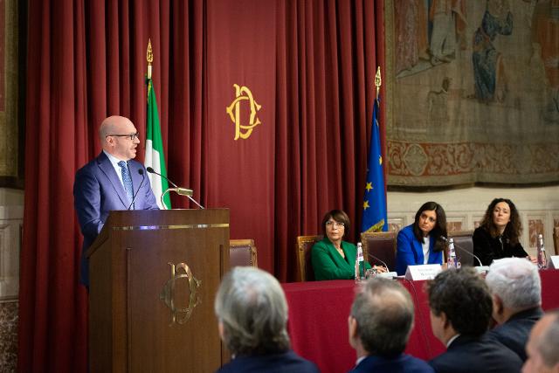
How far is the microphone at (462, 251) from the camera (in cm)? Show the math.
Edges: (442, 234), (478, 265)
Real size parallel to the image plane ≈ 39.1 cm
Size in pixels = √((478 - 442)² + (265 - 234)²) = 48 px
Focal length ≈ 720 px
Distance from the camera = focal length × real size / size in pixels = 720 × 39.1 / 48 = 586.5 cm
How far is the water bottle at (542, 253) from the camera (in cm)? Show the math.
Edges: (540, 233), (543, 268)
Real size parallel to the image plane ≈ 26.4 cm
Size in pixels = √((543 - 540)² + (268 - 233)²) = 35 px
Distance from the camera = focal length × real size / size in pixels = 720 × 26.4 / 35 = 543.1 cm
